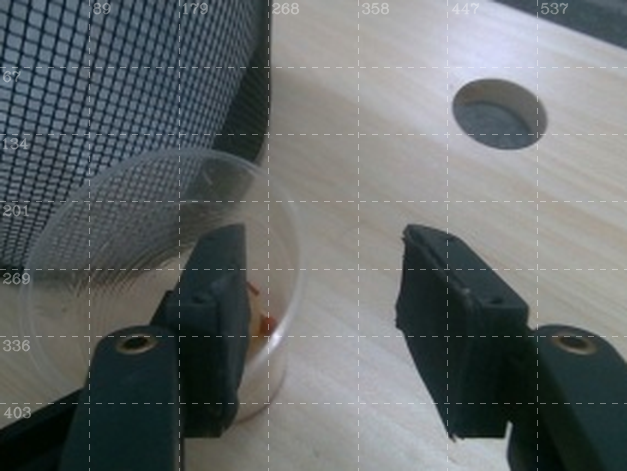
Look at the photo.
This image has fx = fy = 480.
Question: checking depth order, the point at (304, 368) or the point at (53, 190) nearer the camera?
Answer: the point at (53, 190)

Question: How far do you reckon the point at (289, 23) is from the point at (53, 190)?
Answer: approx. 8.0in

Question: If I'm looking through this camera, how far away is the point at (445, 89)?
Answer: approx. 10.6in

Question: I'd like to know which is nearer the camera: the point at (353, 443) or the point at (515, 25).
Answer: the point at (353, 443)

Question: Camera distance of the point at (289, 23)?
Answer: approx. 11.5in

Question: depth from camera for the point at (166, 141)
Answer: approx. 6.5in

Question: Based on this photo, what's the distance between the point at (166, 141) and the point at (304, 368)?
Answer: approx. 4.2in

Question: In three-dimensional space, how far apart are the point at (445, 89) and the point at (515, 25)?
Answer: approx. 2.8in

